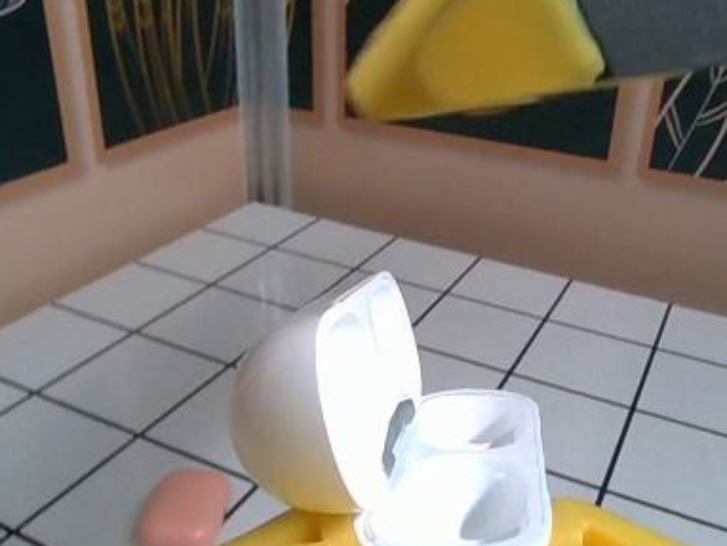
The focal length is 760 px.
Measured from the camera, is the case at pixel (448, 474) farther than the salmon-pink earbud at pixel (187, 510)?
no
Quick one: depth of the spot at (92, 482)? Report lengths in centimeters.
That's 49.2 centimeters.
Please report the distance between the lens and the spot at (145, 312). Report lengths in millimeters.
Around 682 millimeters.
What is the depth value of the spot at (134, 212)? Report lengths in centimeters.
It's roughly 78.8 centimeters from the lens.
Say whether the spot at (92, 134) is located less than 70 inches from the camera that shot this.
yes
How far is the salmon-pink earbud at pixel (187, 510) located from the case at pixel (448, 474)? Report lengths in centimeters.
I get 39.2 centimeters.
